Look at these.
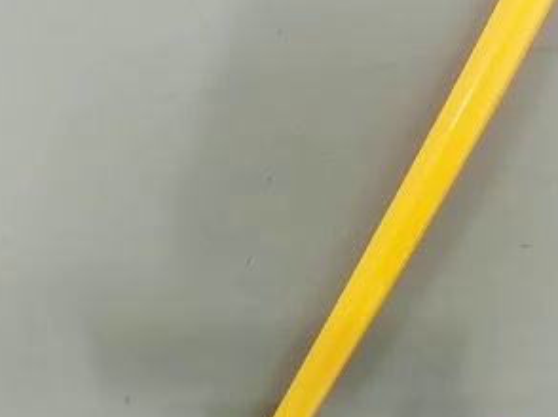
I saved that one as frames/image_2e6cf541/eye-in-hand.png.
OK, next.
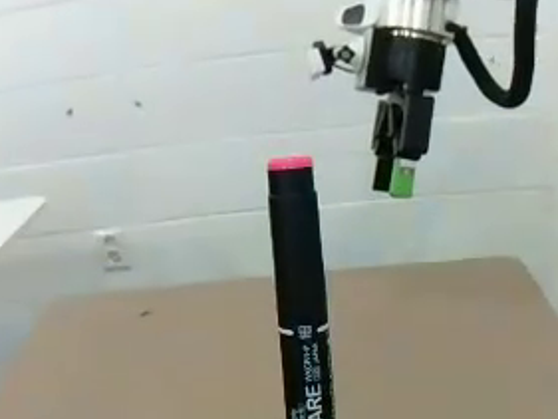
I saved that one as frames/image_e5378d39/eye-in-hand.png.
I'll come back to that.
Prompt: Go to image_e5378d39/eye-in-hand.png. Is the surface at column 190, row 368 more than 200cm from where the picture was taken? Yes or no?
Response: no

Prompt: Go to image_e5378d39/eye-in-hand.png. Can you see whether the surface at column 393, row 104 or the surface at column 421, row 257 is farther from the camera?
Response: The surface at column 421, row 257 is deeper.

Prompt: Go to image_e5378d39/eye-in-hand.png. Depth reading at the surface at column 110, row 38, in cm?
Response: Estimated at 171.0cm.

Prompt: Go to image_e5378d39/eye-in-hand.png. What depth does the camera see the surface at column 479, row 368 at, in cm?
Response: 63.5cm, roughly.

